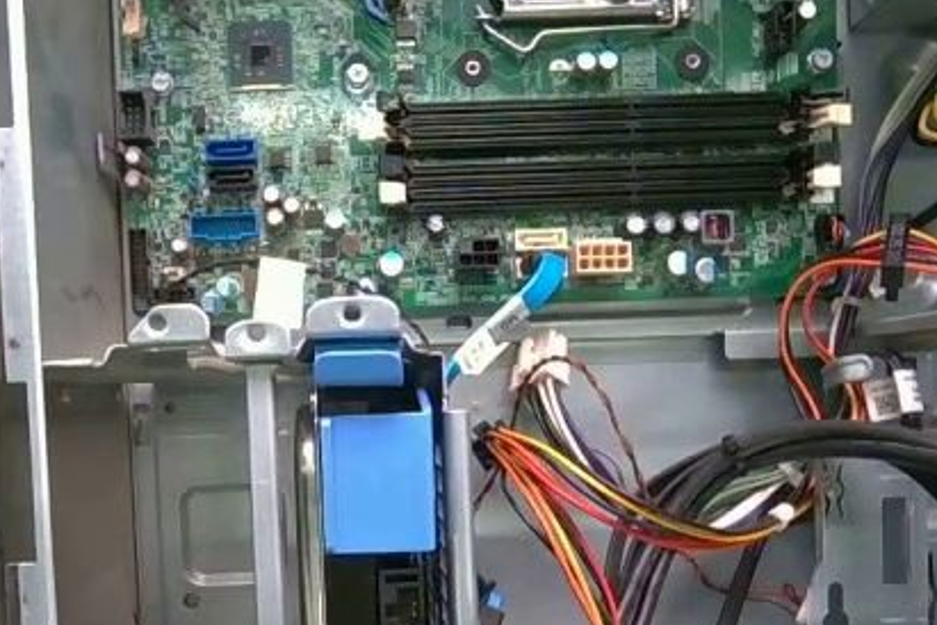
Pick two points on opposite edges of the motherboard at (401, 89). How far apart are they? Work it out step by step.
Real size ≈ 25.0 cm
Edge pixels: (120, 95), (841, 82)
Size in pixels = √((841 - 120)² + (95 - 82)²) = 721 px
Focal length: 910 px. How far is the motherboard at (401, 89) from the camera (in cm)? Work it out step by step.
Depth = focal length × real size / size in pixels = 910 × 25.0 / 721 = 31.6 cm
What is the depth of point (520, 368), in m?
0.317
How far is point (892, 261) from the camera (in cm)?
27.4
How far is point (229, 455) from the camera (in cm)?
33.2
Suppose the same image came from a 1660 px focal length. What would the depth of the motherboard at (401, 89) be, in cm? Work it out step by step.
Depth = focal length × real size / size in pixels = 1660 × 25.0 / 721 = 57.6 cm
